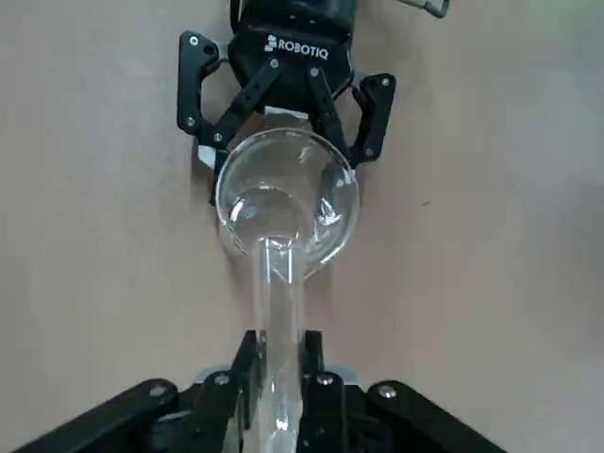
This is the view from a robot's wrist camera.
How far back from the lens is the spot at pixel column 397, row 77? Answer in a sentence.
The spot at pixel column 397, row 77 lies at roughly 33.7 centimetres from the camera.
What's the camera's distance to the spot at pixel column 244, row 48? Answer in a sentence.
The camera's distance to the spot at pixel column 244, row 48 comes out to 22.8 centimetres.
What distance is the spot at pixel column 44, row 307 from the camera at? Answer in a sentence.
The scene depth at the spot at pixel column 44, row 307 is 24.2 centimetres.
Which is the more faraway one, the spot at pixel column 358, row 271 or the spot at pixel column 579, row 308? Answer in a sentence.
Of the spot at pixel column 358, row 271 and the spot at pixel column 579, row 308, the one sitting further away is the spot at pixel column 579, row 308.
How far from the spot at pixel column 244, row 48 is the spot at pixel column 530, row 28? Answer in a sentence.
The segment joining the spot at pixel column 530, row 28 and the spot at pixel column 244, row 48 has a length of 34.0 centimetres.
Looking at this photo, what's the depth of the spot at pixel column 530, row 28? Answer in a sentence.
From where the picture was taken, the spot at pixel column 530, row 28 is about 38.9 centimetres away.
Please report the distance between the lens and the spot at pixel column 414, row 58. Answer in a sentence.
Judging by eye, the spot at pixel column 414, row 58 is 34.5 centimetres from the camera.
